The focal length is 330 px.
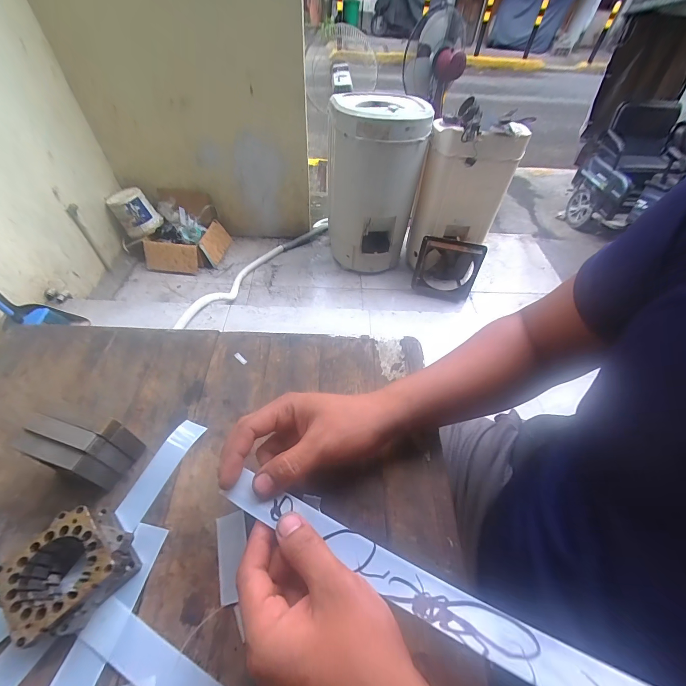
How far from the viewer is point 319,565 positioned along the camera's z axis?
20.5 centimetres

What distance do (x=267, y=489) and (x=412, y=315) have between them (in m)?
1.310

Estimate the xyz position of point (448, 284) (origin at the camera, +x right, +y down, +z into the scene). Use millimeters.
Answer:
(608, -338, 1882)

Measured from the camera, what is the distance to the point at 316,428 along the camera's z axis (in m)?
0.269

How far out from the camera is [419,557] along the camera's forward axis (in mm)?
300

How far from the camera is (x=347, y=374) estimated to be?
0.418 metres

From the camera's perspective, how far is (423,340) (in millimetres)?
1539

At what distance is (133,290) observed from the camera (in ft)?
5.950

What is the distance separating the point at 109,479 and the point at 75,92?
2.081 meters

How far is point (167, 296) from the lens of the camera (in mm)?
1718

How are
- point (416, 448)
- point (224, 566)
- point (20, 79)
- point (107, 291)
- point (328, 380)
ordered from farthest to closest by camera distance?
point (107, 291) → point (20, 79) → point (328, 380) → point (416, 448) → point (224, 566)

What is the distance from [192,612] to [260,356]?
263 millimetres

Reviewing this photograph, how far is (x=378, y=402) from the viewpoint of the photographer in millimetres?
300

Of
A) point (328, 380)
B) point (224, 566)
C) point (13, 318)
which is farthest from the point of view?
point (13, 318)

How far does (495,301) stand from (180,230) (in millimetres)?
1805

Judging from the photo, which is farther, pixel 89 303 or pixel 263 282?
pixel 263 282

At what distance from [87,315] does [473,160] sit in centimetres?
175.2

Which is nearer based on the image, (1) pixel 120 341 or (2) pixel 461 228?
(1) pixel 120 341

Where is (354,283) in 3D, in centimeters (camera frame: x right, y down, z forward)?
(6.5, -34.2, 187.5)

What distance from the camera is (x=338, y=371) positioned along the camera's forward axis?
0.423 metres

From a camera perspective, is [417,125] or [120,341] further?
[417,125]

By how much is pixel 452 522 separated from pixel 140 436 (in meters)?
0.340

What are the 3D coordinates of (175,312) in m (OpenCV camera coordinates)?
(-0.712, -0.130, 1.384)
